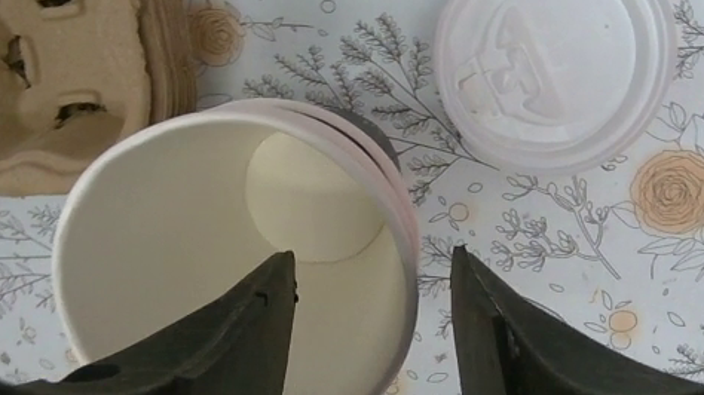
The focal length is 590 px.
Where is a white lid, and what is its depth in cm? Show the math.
Location: (553, 54)
Edge pixels: (435, 52), (675, 52)
Span in the image = 675 - 435 = 240 px
True span: about 9.2 cm
Depth = focal length * true span / span in the image = 590 * 9.2 / 240 = 22.6 cm
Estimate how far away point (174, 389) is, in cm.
6.5
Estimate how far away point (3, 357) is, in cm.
31.9
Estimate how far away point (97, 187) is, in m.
0.14
